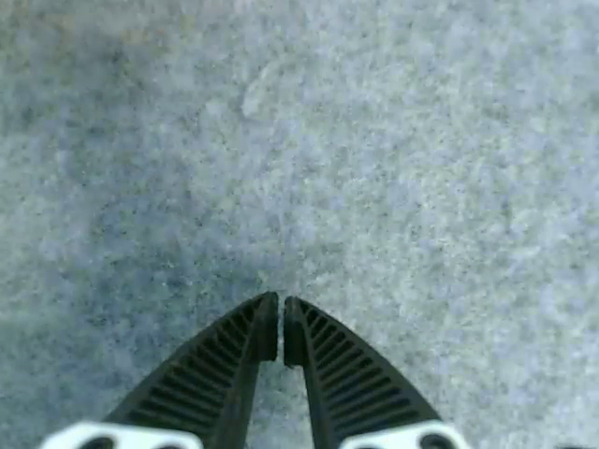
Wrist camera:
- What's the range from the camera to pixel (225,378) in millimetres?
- 90 millimeters
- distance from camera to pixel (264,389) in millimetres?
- 132 millimeters
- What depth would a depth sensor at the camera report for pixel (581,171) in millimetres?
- 137 millimeters
